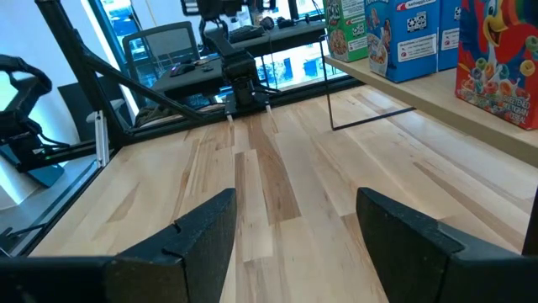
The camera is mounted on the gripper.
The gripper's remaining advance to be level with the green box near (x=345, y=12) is 12.3 inches.
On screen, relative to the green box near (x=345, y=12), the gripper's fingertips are lower.
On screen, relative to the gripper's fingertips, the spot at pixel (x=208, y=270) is lower.
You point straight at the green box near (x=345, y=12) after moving 3.3 inches to the right and 4.1 inches up.
